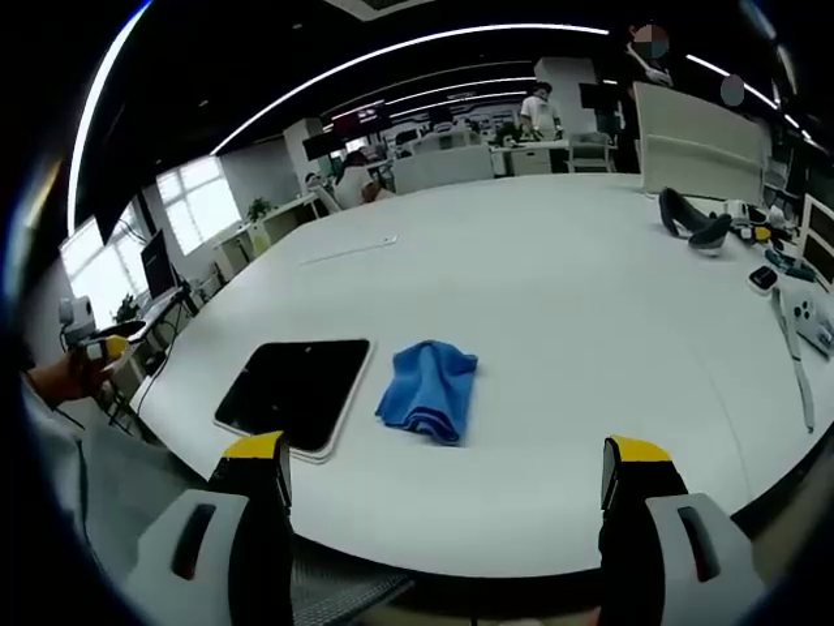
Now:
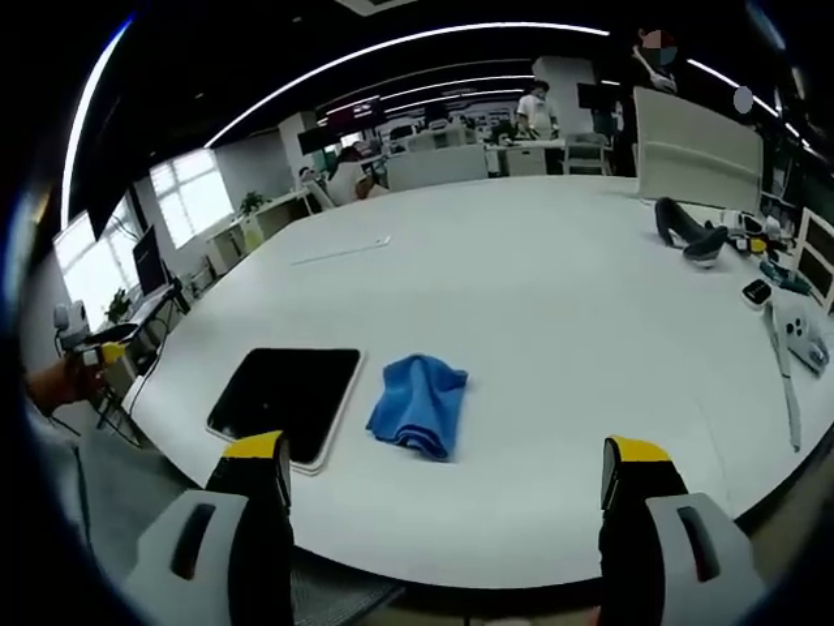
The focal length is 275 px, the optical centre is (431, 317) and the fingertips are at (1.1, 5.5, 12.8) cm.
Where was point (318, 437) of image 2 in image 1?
[327, 426]
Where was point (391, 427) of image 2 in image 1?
[401, 412]
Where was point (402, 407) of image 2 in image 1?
[411, 393]
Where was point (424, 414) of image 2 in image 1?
[434, 397]
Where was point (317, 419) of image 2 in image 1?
[326, 408]
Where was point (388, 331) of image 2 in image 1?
[397, 323]
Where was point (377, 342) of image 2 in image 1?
[386, 332]
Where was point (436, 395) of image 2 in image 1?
[447, 379]
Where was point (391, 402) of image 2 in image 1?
[401, 388]
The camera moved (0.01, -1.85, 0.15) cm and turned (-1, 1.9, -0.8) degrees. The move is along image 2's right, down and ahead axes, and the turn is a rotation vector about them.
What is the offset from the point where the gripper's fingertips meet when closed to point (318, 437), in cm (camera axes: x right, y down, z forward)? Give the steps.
Match in image 1: (327, 426)
Lens distortion: too large to triangulate
Depth ≈ 23.4 cm
Right of the camera ≈ -11.0 cm
Down from the camera ≈ 11.7 cm
Offset = (right, down, depth) - fingertips = (-11.0, 11.7, 23.4) - (1.1, 5.5, 12.8) = (-12.1, 6.2, 10.6) cm
Is that point where the fingertips would close? no
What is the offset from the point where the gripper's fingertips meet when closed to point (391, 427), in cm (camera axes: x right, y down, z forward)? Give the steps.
Match in image 1: (401, 412)
Lens distortion: too large to triangulate
Depth ≈ 23.3 cm
Right of the camera ≈ -3.6 cm
Down from the camera ≈ 9.9 cm
Offset = (right, down, depth) - fingertips = (-3.6, 9.9, 23.3) - (1.1, 5.5, 12.8) = (-4.7, 4.4, 10.5) cm
Is that point where the fingertips would close? no
